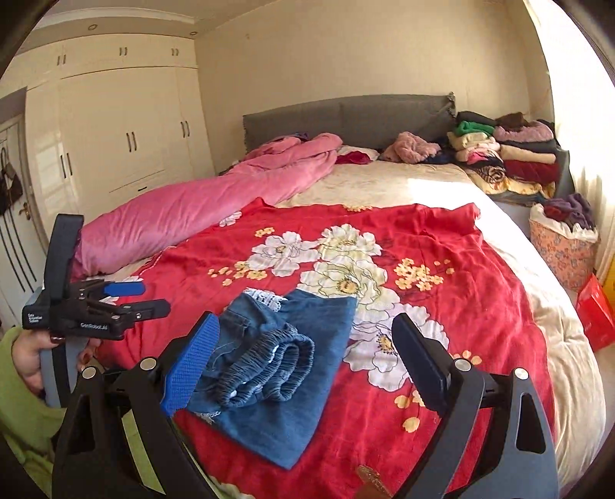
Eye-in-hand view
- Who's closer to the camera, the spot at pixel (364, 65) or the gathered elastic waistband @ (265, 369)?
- the gathered elastic waistband @ (265, 369)
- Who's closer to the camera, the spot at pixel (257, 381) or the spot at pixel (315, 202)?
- the spot at pixel (257, 381)
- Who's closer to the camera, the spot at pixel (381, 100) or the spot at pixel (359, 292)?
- the spot at pixel (359, 292)
